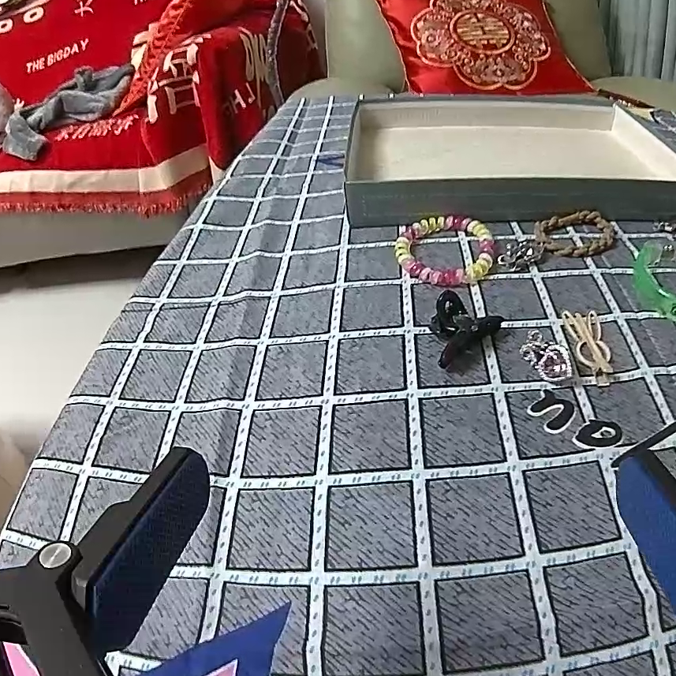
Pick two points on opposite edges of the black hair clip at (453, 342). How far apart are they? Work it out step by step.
True span ≈ 3.0 cm
Edges: (441, 367), (469, 313)
Apparent span = √((469 - 441)² + (367 - 313)²) = 61 px
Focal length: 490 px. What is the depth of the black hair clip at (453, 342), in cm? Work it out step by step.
Distance from the camera = focal length × true span / apparent span = 490 × 3.0 / 61 = 24.1 cm
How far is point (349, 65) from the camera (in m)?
1.12
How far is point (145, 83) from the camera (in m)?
0.93
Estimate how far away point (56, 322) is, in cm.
110.0
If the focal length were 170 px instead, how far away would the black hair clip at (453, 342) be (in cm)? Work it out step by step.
Distance from the camera = focal length × true span / apparent span = 170 × 3.0 / 61 = 8.4 cm
